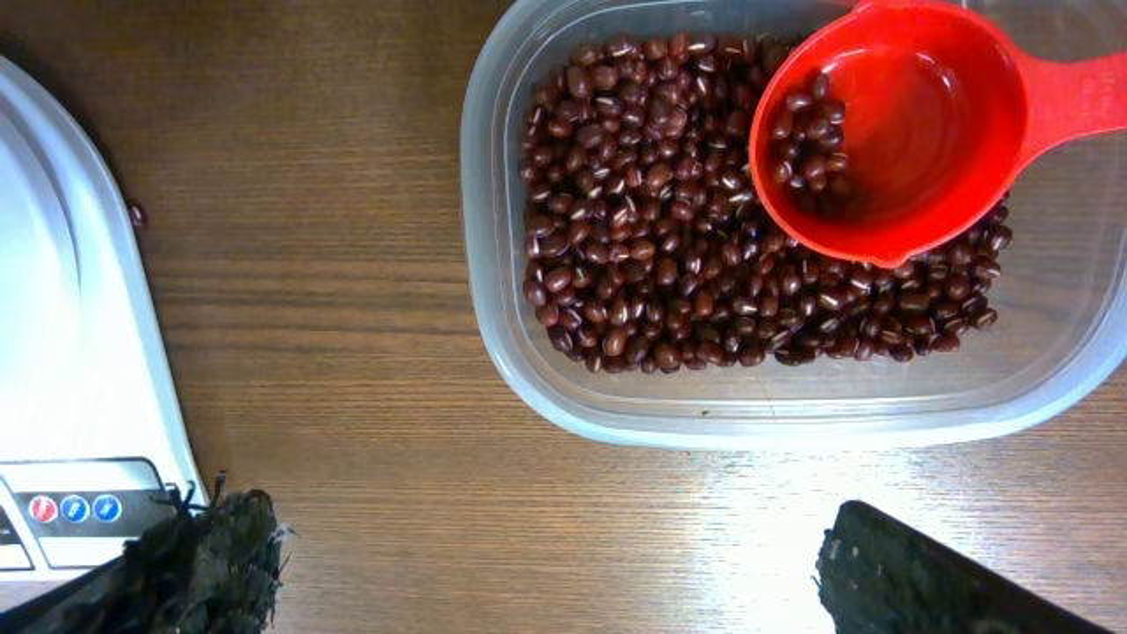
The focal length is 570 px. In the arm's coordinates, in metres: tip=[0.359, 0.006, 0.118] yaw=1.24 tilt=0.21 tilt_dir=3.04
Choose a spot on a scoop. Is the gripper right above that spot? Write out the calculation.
Scoop: pixel (964, 106)
Where the gripper would land: (569, 406)
Gap right in the image: about 0.096 m
Gap up in the image: about 0.075 m
Image right, in the arm's axes = (cos(yaw), sin(yaw)) = (cos(1.24), sin(1.24)) = (0.325, 0.946)
Image up, in the arm's axes = (-sin(yaw), cos(yaw)) = (-0.946, 0.325)
Move = gap right * image right + gap up * image up = 0.096 * (0.325, 0.946) + 0.075 * (-0.946, 0.325) = (-0.040, 0.115) m
New position = tip + move = (0.359, 0.006) + (-0.040, 0.115) = (0.319, 0.121) m
Distance to move = sqrt((-0.040)^2 + 0.115^2) = 0.122 m
Lined up (within 0.02 m)? 0.122 >= 0.02, so no
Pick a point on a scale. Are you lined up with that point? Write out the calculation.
Scale: pixel (95, 451)
Where the gripper would land: (569, 406)
Gap right in the image: about -0.188 m
Gap up in the image: about -0.047 m
Image right, in the arm's axes = (cos(yaw), sin(yaw)) = (cos(1.24), sin(1.24)) = (0.325, 0.946)
Image up, in the arm's axes = (-sin(yaw), cos(yaw)) = (-0.946, 0.325)
Move = gap right * image right + gap up * image up = -0.188 * (0.325, 0.946) + (-0.047) * (-0.946, 0.325) = (-0.017, -0.193) m
New position = tip + move = (0.359, 0.006) + (-0.017, -0.193) = (0.342, -0.187) m
Distance to move = sqrt((-0.017)^2 + (-0.193)^2) = 0.194 m
Lined up (within 0.02 m)? 0.194 >= 0.02, so no
